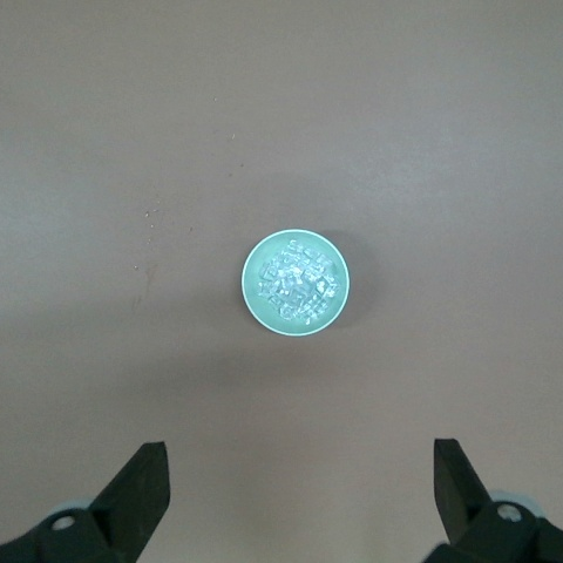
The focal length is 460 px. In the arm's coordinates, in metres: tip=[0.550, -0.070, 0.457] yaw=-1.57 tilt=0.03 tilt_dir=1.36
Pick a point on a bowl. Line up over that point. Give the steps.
Bowl: at (275, 243)
Going straight down, the gripper lands at: (329, 292)
Gap right in the picture ≈ -0.068 m
Gap up in the picture ≈ 0.065 m
Picture right, in the arm's axes = (cos(yaw), sin(yaw)) = (cos(-1.57), sin(-1.57)) = (0.001, -1.000)
Picture up, in the arm's axes = (-sin(yaw), cos(yaw)) = (1.000, 0.001)
Move = gap right · picture right + gap up · picture up = -0.068 · (0.001, -1.000) + 0.065 · (1.000, 0.001) = (0.065, 0.068) m
Target = tip + move = (0.550, -0.070) + (0.065, 0.068) = (0.615, -0.002) m
Length of the move = √(0.065² + 0.068²) = 0.094 m
Lined up already (within 0.02 m)? 0.094 ≥ 0.02, so no
